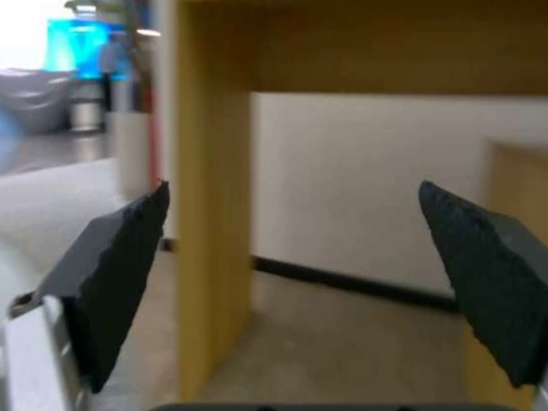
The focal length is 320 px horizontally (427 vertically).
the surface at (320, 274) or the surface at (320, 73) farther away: the surface at (320, 274)
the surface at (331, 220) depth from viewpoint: 124.1 centimeters
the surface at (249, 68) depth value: 92.7 centimeters
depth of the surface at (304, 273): 131.4 centimeters
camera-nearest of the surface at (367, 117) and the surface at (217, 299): the surface at (217, 299)
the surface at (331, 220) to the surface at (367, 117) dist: 32.2 centimeters
